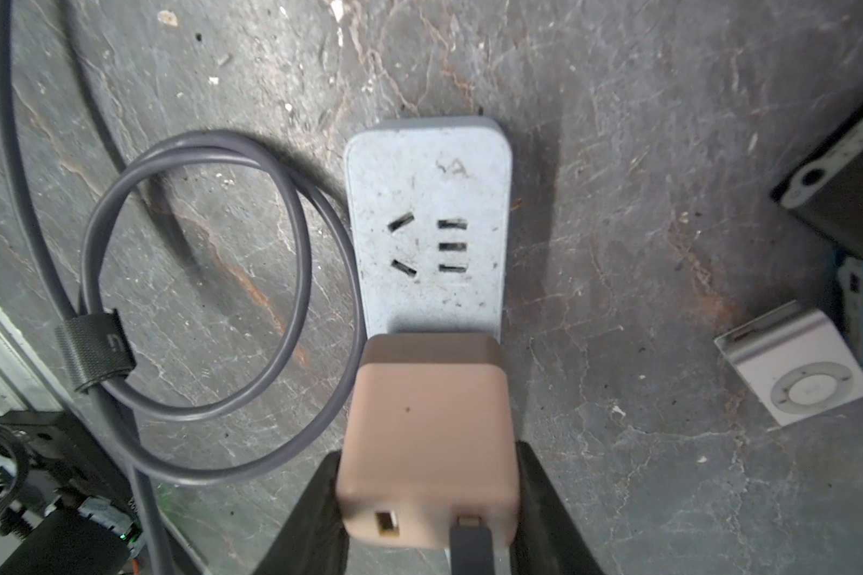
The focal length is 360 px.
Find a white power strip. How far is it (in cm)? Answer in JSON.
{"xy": [427, 168], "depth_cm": 9.3}
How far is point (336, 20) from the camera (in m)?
0.104
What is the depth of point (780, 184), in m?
0.106
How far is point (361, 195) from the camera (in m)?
0.099
